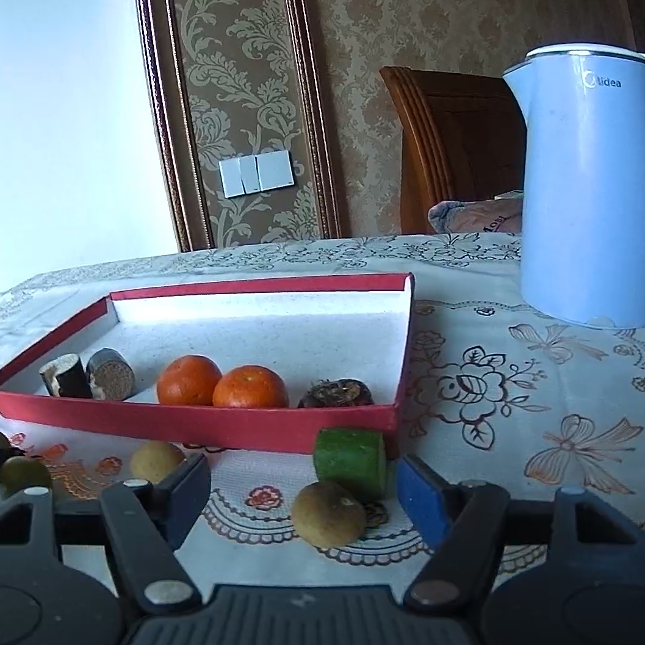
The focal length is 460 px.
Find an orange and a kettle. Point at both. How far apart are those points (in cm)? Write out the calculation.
Orange: pixel (246, 387), depth: about 25.1 cm
Kettle: pixel (605, 235), depth: about 29.3 cm
Offset in the image plane: about 29.3 cm
Depth offset = 29.3 - 25.1 = 4.2 cm
Distance = sqrt(offset in the image plane^2 + depth offset^2) = sqrt(29.3^2 + 4.2^2) = 29.6 cm
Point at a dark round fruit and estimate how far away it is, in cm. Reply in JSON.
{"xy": [22, 472], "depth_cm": 21.3}
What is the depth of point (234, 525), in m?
0.202
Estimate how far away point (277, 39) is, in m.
0.921
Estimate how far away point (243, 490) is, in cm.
22.2
